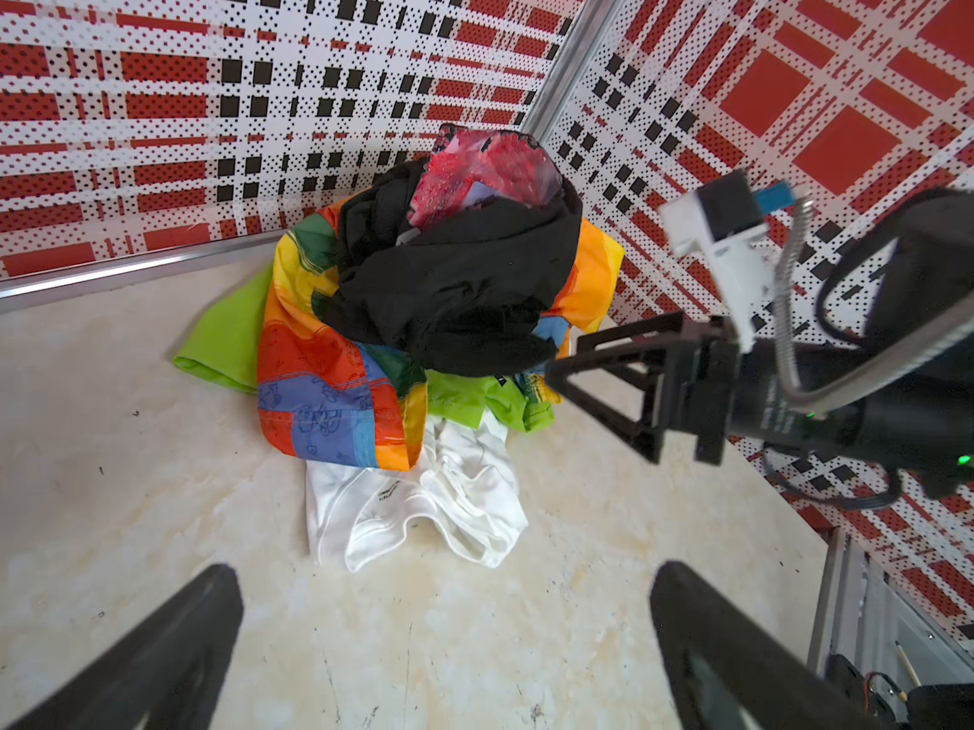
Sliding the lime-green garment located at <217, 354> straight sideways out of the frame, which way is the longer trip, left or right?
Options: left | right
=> right
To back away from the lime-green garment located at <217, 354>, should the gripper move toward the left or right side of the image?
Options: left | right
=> right
